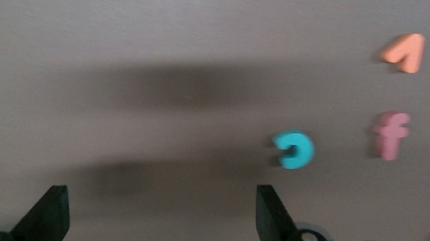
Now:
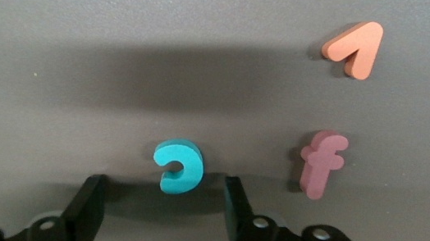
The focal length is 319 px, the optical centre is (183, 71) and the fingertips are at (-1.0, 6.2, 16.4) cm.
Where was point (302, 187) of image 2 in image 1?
[379, 153]
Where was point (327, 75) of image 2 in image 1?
[387, 72]
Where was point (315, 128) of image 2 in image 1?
[384, 110]
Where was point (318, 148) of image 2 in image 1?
[388, 124]
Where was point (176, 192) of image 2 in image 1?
[295, 167]
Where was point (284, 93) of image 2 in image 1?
[358, 89]
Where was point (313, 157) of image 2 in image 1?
[385, 131]
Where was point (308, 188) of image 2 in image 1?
[384, 153]
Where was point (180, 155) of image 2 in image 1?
[296, 140]
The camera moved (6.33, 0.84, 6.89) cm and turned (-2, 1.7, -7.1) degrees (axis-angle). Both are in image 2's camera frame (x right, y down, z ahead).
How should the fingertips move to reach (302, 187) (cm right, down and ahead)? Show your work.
Same point in image 1: (379, 153)
Lens distortion: small
Without the rotation = (379, 153) rotated by (2, -1.7, 7.1) degrees = (354, 162)
Shift in x = 354 − 302 = 52 px
Pixels from centre = 354 − 183 = 171 px
Depth = (focal length × move right − pixels from centre × move ahead) ÷ shift = (319 × 6.33 − 171 × 6.89) ÷ 52 = (2019.27 − 1178.19) ÷ 52 = 841.08 ÷ 52 = 16.2 cm
Right of the camera = (x − centre x) × depth ÷ focal length = (302 − 183) × 16.2 ÷ 319 = 6.0 cm
Down from the camera = (y − centre y) × depth ÷ focal length = (187 − 71) × 16.2 ÷ 319 = 5.9 cm
Offset = (right, down, depth) − fingertips = (6.0, 5.9, 16.2) − (-1.0, 6.2, 16.4) = (7.0, -0.3, -0.2) cm
Between the fingers? no
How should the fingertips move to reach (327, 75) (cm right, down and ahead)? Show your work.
Same point in image 1: (387, 72)
Lens distortion: small
Without the rotation = (387, 72) rotated by (2, -1.7, 7.1) degrees = (373, 85)
Shift in x = 373 − 327 = 46 px
Pixels from centre = 373 − 183 = 190 px
Depth = (focal length × move right − pixels from centre × move ahead) ÷ shift = (319 × 6.33 − 190 × 6.89) ÷ 46 = (2019.27 − 1309.1) ÷ 46 = 710.17 ÷ 46 = 15.4 cm
Right of the camera = (x − centre x) × depth ÷ focal length = (327 − 183) × 15.4 ÷ 319 = 7.0 cm
Down from the camera = (y − centre y) × depth ÷ focal length = (75 − 71) × 15.4 ÷ 319 = 0.2 cm
Offset = (right, down, depth) − fingertips = (7.0, 0.2, 15.4) − (-1.0, 6.2, 16.4) = (8.0, -6.0, -1.0) cm
Between the fingers? no
